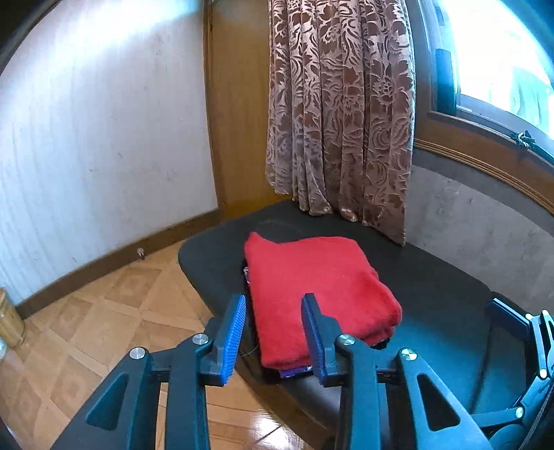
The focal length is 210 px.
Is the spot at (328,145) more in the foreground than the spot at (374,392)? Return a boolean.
False
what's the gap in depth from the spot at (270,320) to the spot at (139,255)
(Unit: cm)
103.0 cm
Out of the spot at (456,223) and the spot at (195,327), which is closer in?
The spot at (456,223)
